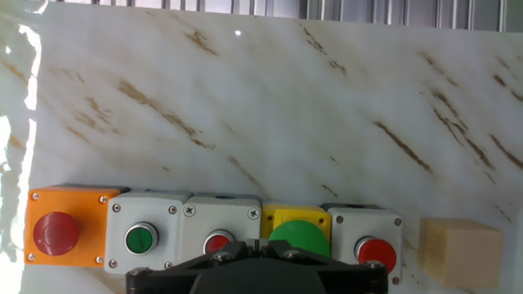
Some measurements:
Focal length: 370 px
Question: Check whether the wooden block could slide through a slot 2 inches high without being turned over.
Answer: No.

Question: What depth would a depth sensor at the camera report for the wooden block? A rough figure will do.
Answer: 15 inches.

